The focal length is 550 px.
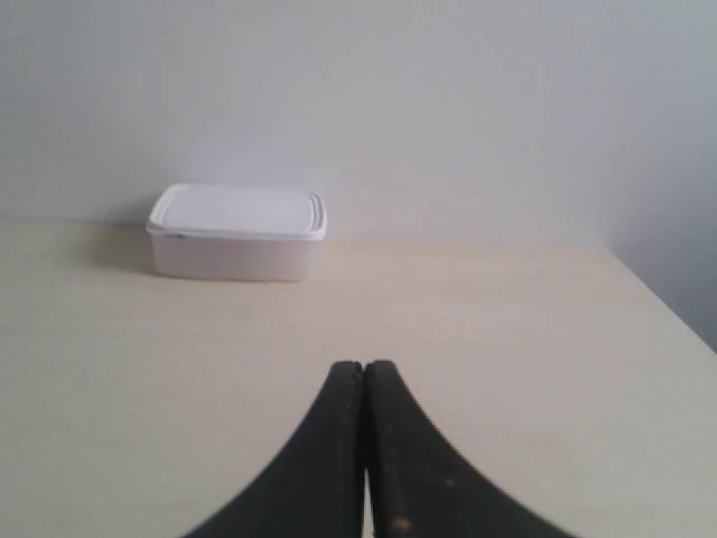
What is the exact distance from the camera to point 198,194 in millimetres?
646

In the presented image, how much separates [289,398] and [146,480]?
121 millimetres

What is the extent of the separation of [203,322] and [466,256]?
348 millimetres

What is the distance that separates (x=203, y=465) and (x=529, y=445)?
0.786 ft

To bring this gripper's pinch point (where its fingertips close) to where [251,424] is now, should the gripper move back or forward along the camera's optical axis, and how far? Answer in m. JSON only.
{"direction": "forward", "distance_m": 0.296}

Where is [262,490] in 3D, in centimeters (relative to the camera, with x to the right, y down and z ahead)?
(-1.2, 3.1, 7.1)

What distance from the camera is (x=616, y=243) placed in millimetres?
771

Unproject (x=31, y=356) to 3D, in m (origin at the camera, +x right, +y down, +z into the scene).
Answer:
(-0.268, 0.090, 0.460)

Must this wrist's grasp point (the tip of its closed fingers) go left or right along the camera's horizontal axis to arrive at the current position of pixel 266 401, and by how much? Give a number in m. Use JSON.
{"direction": "left", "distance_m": 0.074}

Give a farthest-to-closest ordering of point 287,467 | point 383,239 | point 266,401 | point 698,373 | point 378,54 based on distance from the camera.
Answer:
point 383,239, point 378,54, point 698,373, point 266,401, point 287,467

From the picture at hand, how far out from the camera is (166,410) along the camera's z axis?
0.419 metres

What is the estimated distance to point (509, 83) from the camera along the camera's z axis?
64.8 cm

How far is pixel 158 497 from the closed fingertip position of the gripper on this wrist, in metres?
0.293

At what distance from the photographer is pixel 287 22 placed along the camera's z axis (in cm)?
59.9

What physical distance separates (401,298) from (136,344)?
27.0 cm

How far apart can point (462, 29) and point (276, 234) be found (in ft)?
1.003

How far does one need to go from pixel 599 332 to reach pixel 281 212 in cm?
36.3

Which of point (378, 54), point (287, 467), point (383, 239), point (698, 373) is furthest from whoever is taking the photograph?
point (383, 239)

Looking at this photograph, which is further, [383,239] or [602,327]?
[383,239]

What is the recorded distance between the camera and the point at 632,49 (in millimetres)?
637

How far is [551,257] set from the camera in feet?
2.409

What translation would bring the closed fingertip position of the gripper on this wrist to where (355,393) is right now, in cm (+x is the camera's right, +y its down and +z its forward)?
(-0.2, -0.8, -2.1)

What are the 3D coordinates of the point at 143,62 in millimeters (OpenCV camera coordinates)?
(-234, -204, 610)

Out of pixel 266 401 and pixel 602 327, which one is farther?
pixel 602 327

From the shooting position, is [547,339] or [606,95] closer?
[547,339]

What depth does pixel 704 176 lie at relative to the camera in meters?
0.726

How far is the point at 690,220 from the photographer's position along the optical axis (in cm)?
75.9
